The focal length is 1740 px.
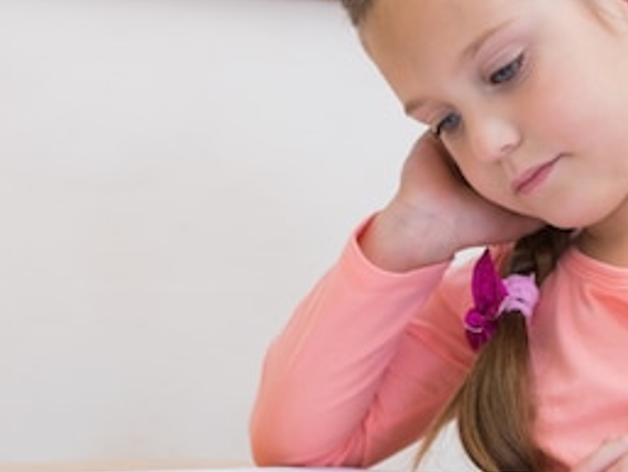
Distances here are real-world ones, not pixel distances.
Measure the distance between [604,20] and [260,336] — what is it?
54 cm

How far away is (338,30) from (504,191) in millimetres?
486

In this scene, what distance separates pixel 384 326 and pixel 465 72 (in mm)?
212

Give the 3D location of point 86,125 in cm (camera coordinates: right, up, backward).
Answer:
(-19, 9, -149)

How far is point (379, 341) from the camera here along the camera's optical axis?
1.20m

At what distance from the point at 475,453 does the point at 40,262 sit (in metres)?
0.49

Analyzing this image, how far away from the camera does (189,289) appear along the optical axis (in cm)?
153

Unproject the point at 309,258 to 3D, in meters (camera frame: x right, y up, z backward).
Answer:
(0.00, -0.02, -1.58)

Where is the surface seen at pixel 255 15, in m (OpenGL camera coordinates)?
(-0.05, 0.19, -1.54)

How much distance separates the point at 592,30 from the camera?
3.64 ft

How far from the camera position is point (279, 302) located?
1.57 meters

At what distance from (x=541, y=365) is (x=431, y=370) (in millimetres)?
136

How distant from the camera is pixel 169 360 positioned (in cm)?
152

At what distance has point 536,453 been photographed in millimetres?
1124

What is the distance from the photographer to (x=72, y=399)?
4.87ft

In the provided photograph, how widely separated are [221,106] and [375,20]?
426 mm

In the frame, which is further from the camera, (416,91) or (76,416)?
(76,416)

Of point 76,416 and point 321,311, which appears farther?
point 76,416

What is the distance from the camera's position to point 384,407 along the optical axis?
4.11ft

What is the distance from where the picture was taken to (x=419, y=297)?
3.94ft
